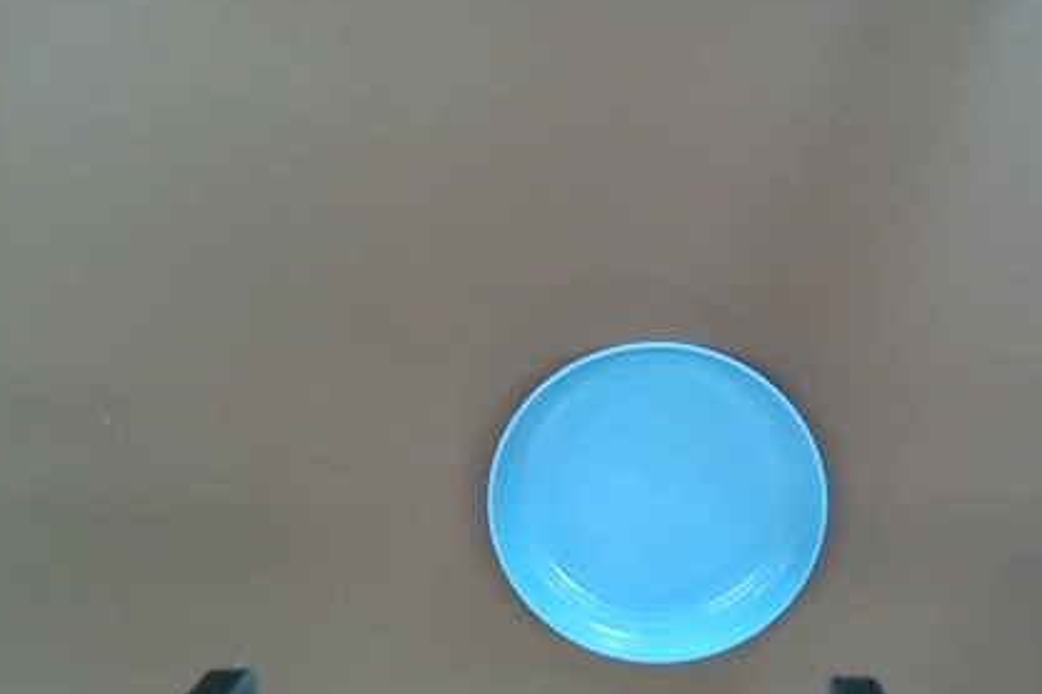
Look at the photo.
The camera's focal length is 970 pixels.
Query: Any idea how wide the blue plate is?
Result: 7.9 in
Query: Estimate the camera's range to the blue plate.
Result: 23.0 in
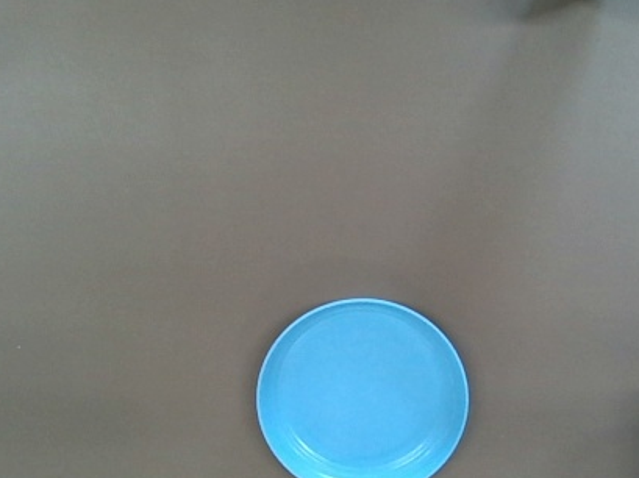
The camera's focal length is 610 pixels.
Query: Estimate the camera's range to the blue plate.
Result: 23.0 in
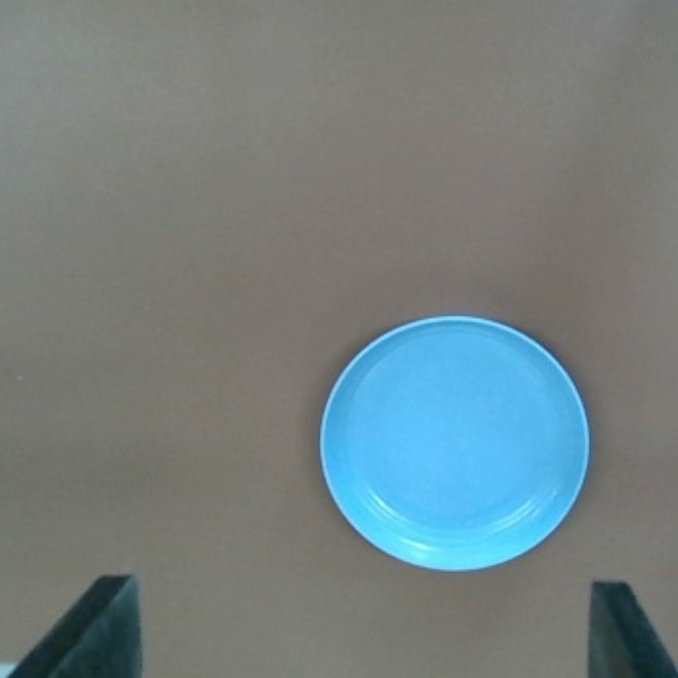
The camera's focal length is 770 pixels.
Query: Estimate the camera's range to the blue plate.
Result: 23.0 in
